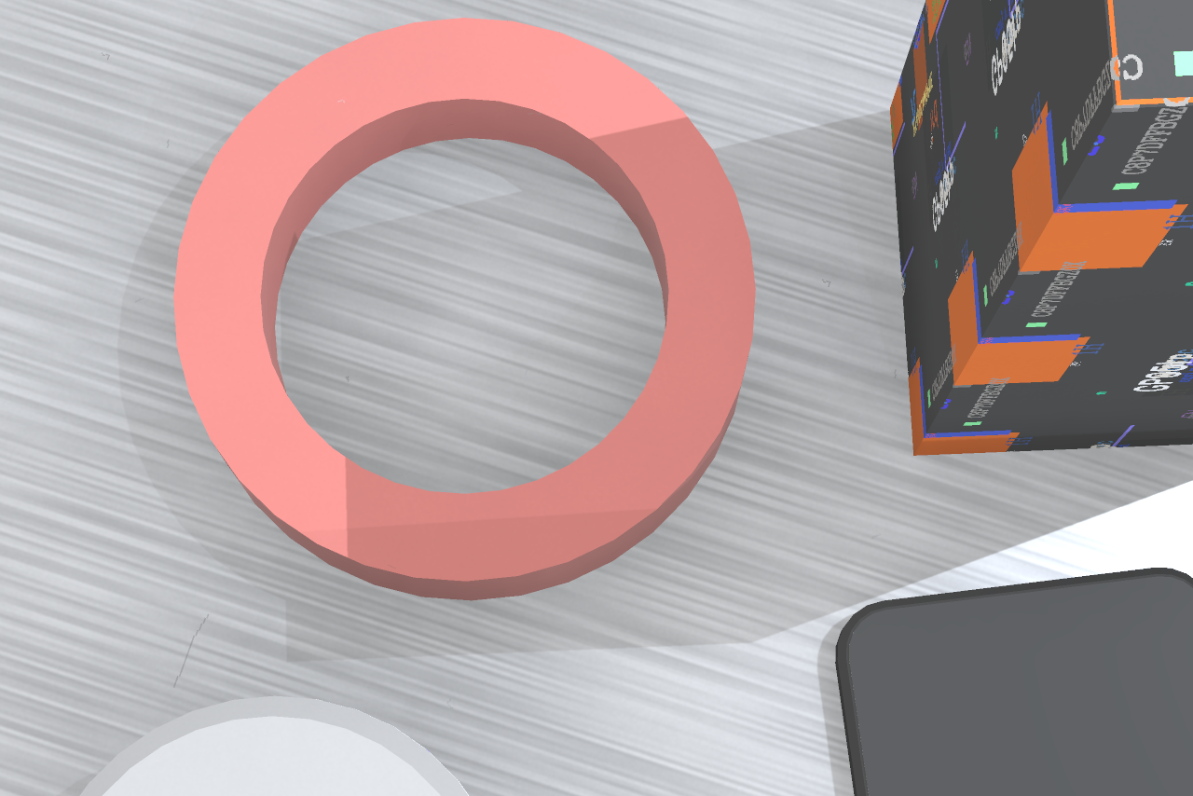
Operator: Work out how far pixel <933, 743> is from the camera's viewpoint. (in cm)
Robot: approx. 51.1 centimetres
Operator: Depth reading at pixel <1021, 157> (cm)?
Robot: approx. 39.4 centimetres
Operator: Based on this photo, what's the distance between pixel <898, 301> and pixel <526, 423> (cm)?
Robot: approx. 7.6 centimetres
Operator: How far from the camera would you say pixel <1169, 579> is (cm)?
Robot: approx. 51.8 centimetres
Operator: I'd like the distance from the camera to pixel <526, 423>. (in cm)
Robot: approx. 53.3 centimetres
